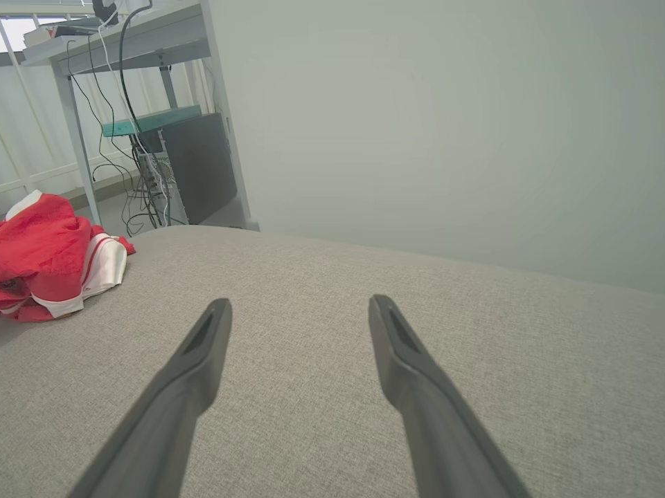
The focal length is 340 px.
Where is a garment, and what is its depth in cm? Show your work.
Position in the image: (32, 260)
Opposite edges: (2, 220), (64, 317)
Size in pixels = √((64 - 2)² + (317 - 220)²) = 115 px
Physical size ≈ 12.5 cm
Distance from the camera = focal length · physical size / size in pixels = 340 · 12.5 / 115 = 37.0 cm
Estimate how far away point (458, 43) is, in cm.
52.8
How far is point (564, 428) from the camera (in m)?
0.194
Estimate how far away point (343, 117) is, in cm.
68.9
